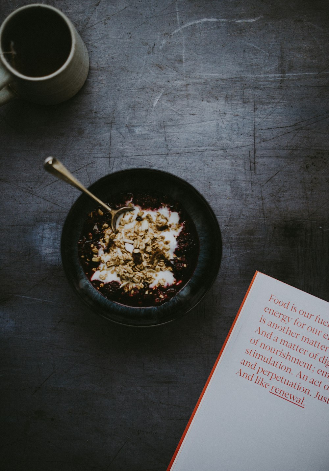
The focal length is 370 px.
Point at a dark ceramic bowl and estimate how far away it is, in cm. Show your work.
Pixel: (195, 213)
Endpoints: (65, 271), (216, 222)
Apparent size = sqrt((216 - 65)^2 + (271 - 222)^2) = 159 px
Real size ≈ 17.4 cm
Distance = focal length * real size / apparent size = 370 * 17.4 / 159 = 40.5 cm
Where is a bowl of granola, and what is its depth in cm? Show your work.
Pixel: (141, 247)
Endpoints: (68, 279), (215, 218)
Apparent size = sqrt((215 - 68)^2 + (279 - 218)^2) = 159 px
Real size ≈ 17.4 cm
Distance = focal length * real size / apparent size = 370 * 17.4 / 159 = 40.5 cm
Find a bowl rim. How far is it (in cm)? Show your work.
Pixel: (215, 259)
Endpoints: (87, 305), (200, 192)
Apparent size = sqrt((200 - 87)^2 + (305 - 192)^2) = 160 px
Real size ≈ 17.1 cm
Distance = focal length * real size / apparent size = 370 * 17.1 / 160 = 39.5 cm
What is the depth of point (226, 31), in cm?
43.5
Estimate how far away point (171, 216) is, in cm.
41.6
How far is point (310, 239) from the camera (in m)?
0.435
